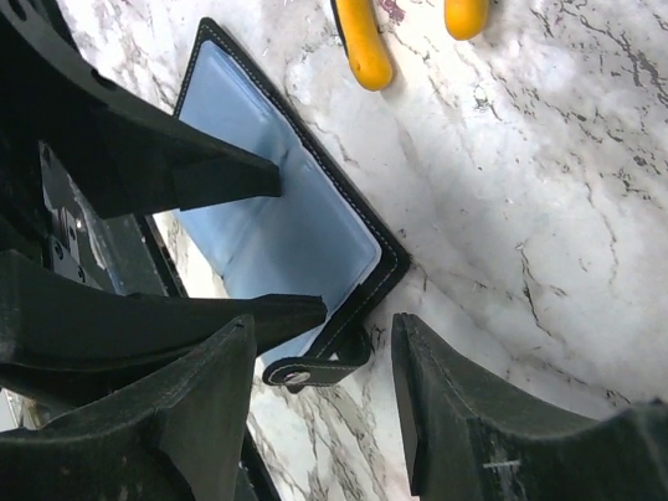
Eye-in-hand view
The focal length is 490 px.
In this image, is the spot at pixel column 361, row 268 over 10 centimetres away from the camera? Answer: Yes
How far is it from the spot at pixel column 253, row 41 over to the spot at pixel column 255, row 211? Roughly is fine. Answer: 8 centimetres
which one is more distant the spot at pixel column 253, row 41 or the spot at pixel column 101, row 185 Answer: The spot at pixel column 253, row 41
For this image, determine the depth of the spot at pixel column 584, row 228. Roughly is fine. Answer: 14 centimetres
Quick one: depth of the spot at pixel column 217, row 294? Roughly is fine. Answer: 28 centimetres
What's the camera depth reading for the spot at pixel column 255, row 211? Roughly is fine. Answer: 24 centimetres
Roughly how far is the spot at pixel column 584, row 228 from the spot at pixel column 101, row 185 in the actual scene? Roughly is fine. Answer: 17 centimetres
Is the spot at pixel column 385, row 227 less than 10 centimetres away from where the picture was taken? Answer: No
